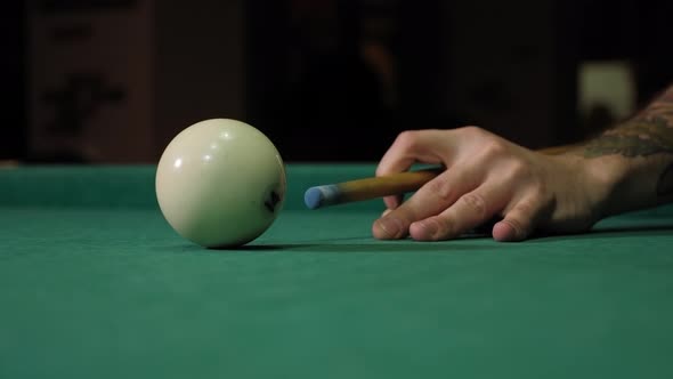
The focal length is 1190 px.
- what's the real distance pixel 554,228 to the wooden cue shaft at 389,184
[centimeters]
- ~9.9 centimeters
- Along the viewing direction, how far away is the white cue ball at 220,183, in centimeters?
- ~60.3 centimeters
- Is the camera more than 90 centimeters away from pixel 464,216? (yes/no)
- no
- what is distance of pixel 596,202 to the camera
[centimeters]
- ~68.5 centimeters
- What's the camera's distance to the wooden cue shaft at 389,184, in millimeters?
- ~689 millimeters
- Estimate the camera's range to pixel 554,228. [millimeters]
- ~683 millimeters
